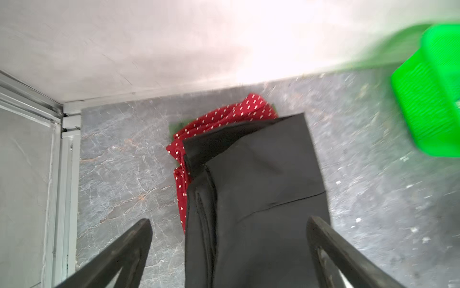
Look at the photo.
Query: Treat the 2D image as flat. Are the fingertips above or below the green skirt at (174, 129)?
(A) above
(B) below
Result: (B) below
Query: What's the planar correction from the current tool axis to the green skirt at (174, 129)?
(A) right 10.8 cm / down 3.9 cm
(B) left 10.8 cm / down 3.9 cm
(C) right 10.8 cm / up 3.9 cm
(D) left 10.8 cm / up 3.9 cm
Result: (B) left 10.8 cm / down 3.9 cm
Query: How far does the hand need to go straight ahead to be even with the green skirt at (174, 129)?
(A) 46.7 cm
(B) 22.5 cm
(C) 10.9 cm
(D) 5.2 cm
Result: (B) 22.5 cm
